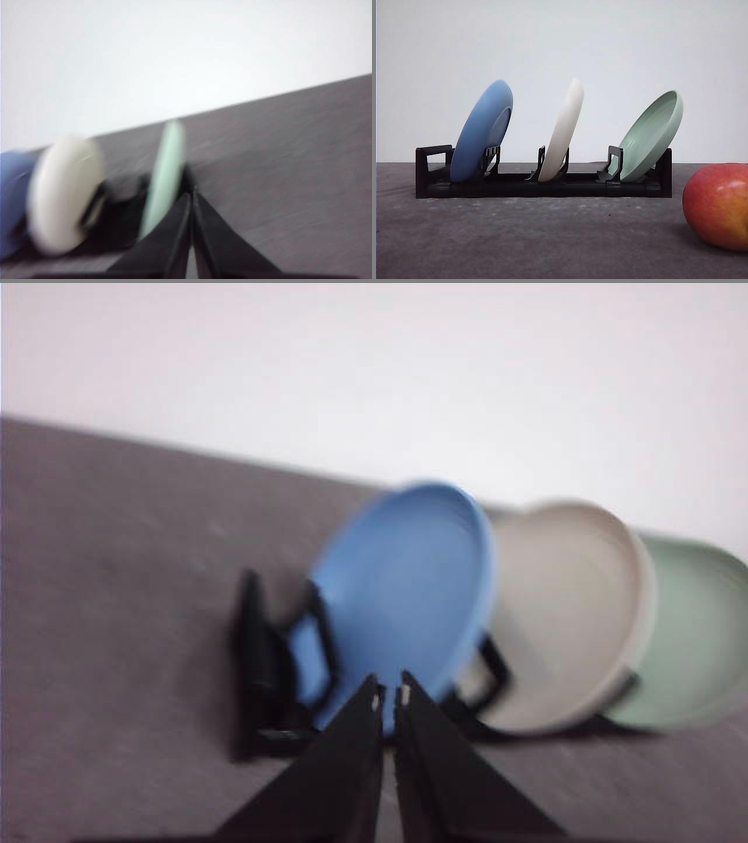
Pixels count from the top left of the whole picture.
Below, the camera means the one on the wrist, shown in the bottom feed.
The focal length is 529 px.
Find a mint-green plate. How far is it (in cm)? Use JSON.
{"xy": [694, 635], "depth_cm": 50.4}
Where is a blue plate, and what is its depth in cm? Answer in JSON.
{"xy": [408, 591], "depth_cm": 40.8}
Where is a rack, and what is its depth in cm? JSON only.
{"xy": [263, 667], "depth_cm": 37.1}
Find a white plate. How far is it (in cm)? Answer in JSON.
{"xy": [573, 615], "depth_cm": 44.2}
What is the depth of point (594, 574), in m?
0.44
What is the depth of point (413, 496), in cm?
42.9
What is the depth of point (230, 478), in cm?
66.2
